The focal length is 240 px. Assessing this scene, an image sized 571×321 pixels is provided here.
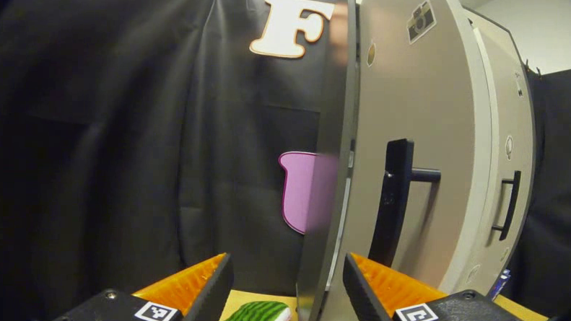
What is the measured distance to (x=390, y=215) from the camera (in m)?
0.127

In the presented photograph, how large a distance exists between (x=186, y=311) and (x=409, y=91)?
0.234 m

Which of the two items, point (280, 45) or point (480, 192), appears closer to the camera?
point (480, 192)

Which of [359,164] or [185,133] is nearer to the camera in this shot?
[359,164]

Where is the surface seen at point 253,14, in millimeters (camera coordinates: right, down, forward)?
(-117, -577, 647)

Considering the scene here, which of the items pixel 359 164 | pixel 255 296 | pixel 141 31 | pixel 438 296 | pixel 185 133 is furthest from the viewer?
pixel 255 296

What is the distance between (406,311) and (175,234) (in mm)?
638

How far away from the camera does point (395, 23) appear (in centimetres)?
19.9

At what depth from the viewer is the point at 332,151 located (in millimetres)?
402

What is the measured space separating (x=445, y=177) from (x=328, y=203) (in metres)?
0.265

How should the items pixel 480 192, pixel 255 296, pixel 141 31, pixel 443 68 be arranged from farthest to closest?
1. pixel 255 296
2. pixel 141 31
3. pixel 443 68
4. pixel 480 192

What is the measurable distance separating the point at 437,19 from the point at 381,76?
13.2cm

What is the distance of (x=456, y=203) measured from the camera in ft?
0.338

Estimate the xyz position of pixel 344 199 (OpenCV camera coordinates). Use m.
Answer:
(0.090, 0.068, 0.340)

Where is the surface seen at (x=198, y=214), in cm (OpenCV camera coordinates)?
(-25.6, 18.1, 62.7)

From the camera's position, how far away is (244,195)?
69.7 cm

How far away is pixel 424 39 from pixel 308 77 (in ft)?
1.804

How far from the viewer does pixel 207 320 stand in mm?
77

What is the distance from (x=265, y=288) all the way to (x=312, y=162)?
54.8 cm

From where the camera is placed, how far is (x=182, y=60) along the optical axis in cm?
55.2

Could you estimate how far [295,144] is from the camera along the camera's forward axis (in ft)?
2.255

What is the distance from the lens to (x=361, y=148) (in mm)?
310

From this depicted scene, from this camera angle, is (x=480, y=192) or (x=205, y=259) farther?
(x=205, y=259)
